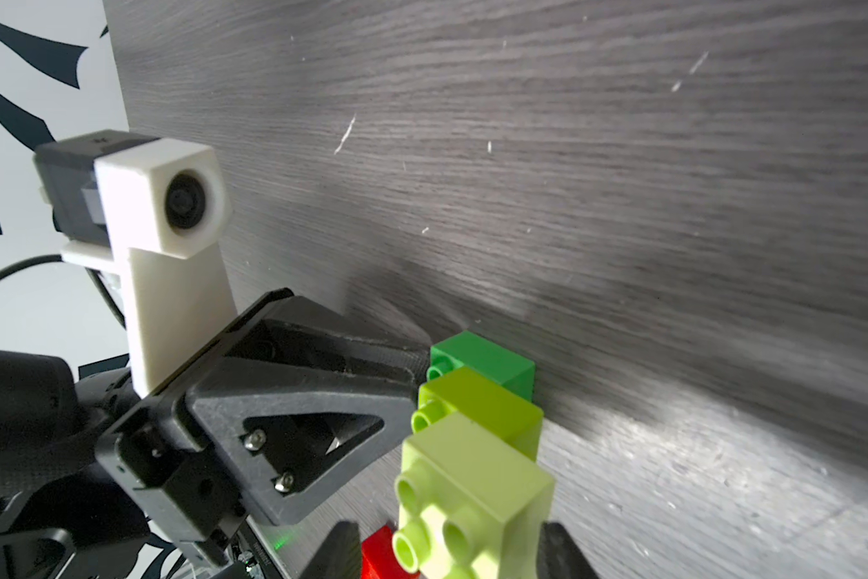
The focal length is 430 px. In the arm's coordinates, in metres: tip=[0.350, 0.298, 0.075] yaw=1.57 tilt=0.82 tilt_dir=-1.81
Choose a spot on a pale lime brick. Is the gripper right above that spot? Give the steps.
Pale lime brick: pixel (477, 480)
Going straight down, the gripper lands at: (469, 539)
Gap right in the image ~ -0.003 m
Gap up in the image ~ 0.010 m
Image right, in the arm's axes = (cos(yaw), sin(yaw)) = (cos(1.57), sin(1.57)) = (0.001, 1.000)
Image up, in the arm's axes = (-sin(yaw), cos(yaw)) = (-1.000, 0.001)
Move = gap right * image right + gap up * image up = -0.003 * (0.001, 1.000) + 0.010 * (-1.000, 0.001) = (-0.010, -0.003) m
Target = tip + move = (0.350, 0.298) + (-0.010, -0.003) = (0.340, 0.295) m
Distance to move = sqrt((-0.010)**2 + (-0.003)**2) = 0.010 m
Lined up (within 0.02 m)? 0.010 < 0.02, so yes
